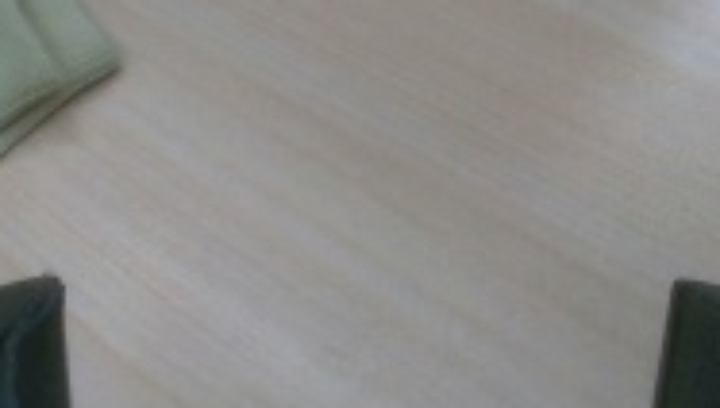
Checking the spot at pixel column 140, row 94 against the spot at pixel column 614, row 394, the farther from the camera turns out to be the spot at pixel column 140, row 94.
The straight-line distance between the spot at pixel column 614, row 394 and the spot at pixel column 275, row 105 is 86 millimetres.
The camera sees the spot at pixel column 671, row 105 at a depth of 179 millimetres.
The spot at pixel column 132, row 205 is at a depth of 160 millimetres.
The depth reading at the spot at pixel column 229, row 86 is 178 millimetres.
